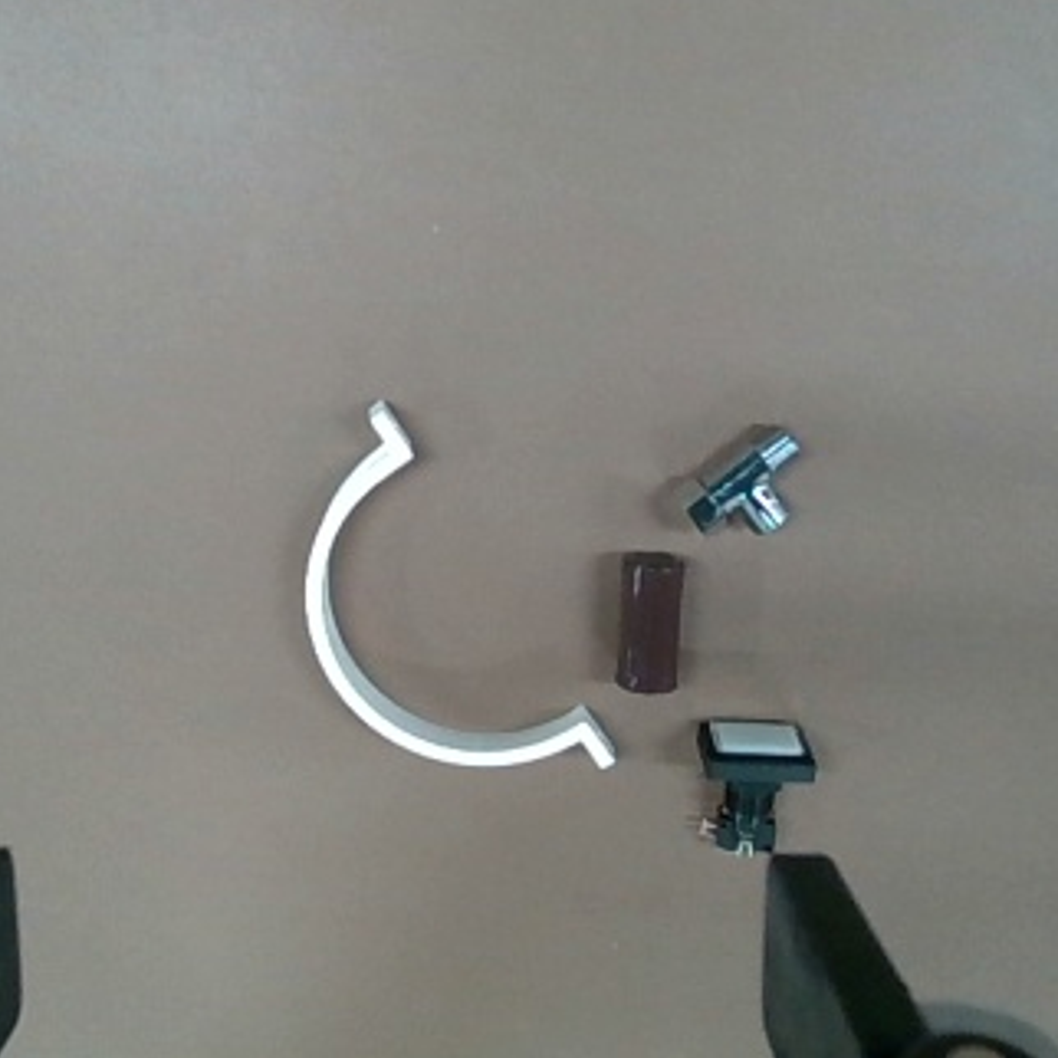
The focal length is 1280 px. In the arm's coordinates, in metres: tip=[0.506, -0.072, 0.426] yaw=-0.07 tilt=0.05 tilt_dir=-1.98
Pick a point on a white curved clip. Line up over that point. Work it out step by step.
White curved clip: at (484, 750)
Spot straight below the gripper: (463, 456)
Gap right in the image ≈ 0.007 m
Gap up in the image ≈ -0.138 m
Image right, in the arm's axes = (cos(yaw), sin(yaw)) = (cos(-0.07), sin(-0.07)) = (0.998, -0.070)
Image up, in the arm's axes = (-sin(yaw), cos(yaw)) = (0.070, 0.998)
Move = gap right * image right + gap up * image up = 0.007 * (0.998, -0.070) + (-0.138) * (0.070, 0.998) = (-0.003, -0.138) m
Goal = tip + move = (0.506, -0.072) + (-0.003, -0.138) = (0.503, -0.210) m
Length of the move = sqrt((-0.003)^2 + (-0.138)^2) = 0.138 m
Already lined up (within 0.02 m)? 0.138 >= 0.02, so no
